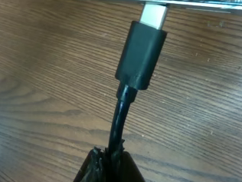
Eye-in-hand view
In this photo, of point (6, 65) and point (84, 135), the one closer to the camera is point (84, 135).
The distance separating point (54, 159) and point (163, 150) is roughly 14.0cm.
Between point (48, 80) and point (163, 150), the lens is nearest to point (163, 150).
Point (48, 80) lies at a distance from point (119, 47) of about 10.9cm.
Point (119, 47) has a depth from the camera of 29.0cm.
